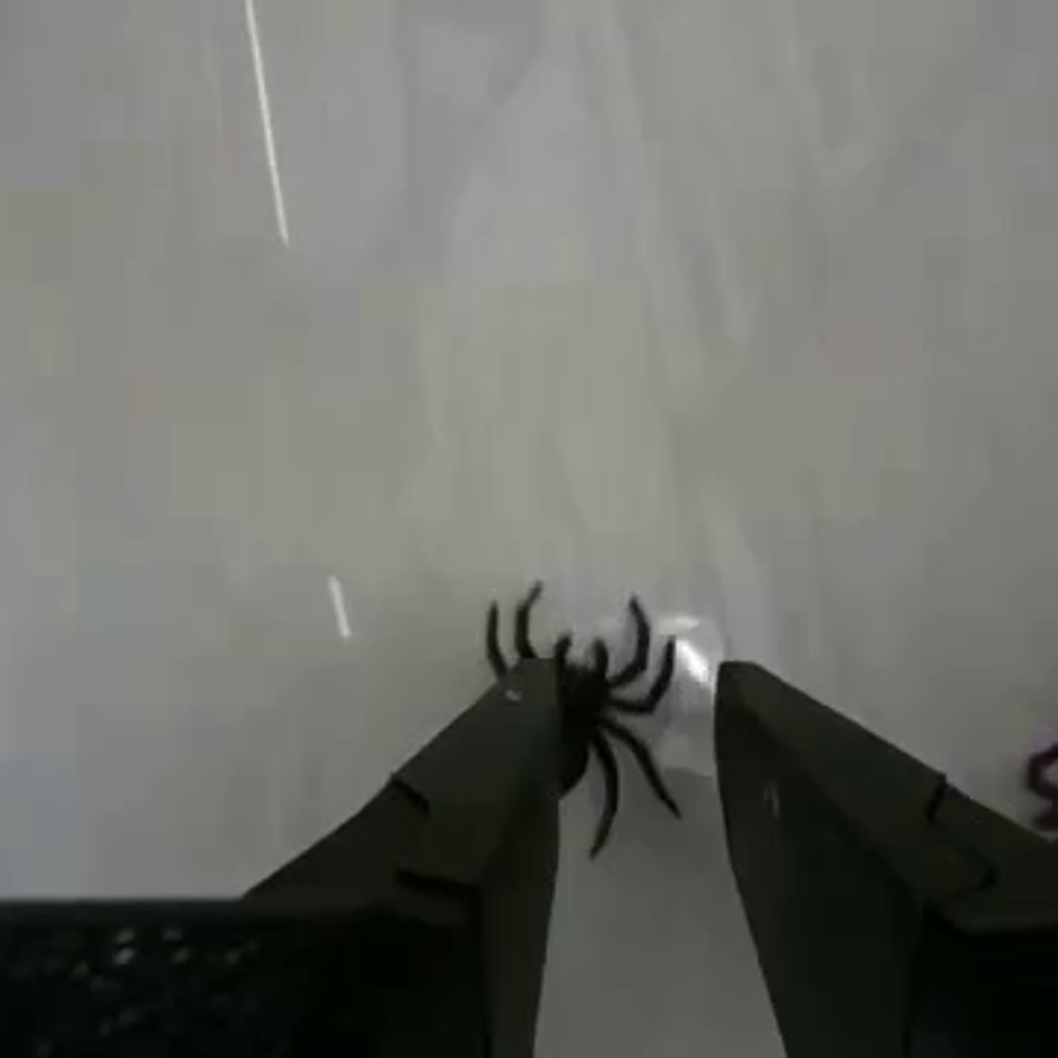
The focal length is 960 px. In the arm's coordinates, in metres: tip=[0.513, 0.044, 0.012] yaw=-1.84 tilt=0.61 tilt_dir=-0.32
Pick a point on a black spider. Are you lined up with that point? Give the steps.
Black spider: at (586, 697)
Where the gripper would land if lowered vertically: (633, 711)
Error right in the picture ≈ -0.006 m
Error up in the picture ≈ 0.003 m
Picture right, in the arm's axes = (cos(yaw), sin(yaw)) = (cos(-1.84), sin(-1.84)) = (-0.266, -0.964)
Picture up, in the arm's axes = (-sin(yaw), cos(yaw)) = (0.964, -0.266)
Move = error right × picture right + error up × picture up = -0.006 × (-0.266, -0.964) + 0.003 × (0.964, -0.266) = (0.004, 0.005) m
Target = tip + move = (0.513, 0.044) + (0.004, 0.005) = (0.517, 0.049) m
Distance to move = √(0.004² + 0.005²) = 0.006 m
Lined up (within 0.02 m)? 0.006 < 0.02, so yes
